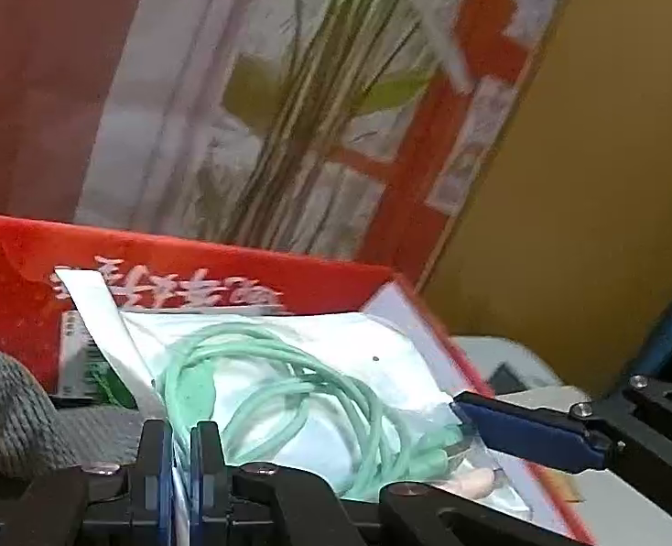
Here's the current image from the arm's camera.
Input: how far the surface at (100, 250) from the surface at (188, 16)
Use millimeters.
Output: approx. 231 millimeters
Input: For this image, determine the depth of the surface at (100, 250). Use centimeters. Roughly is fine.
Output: approx. 32 centimeters
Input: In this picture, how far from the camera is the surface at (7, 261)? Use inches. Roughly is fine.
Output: approx. 12 inches
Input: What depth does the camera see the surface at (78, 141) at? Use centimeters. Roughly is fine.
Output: approx. 49 centimeters
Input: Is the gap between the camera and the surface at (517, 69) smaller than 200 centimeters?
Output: yes
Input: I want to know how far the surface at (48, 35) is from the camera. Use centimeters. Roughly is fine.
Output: approx. 43 centimeters
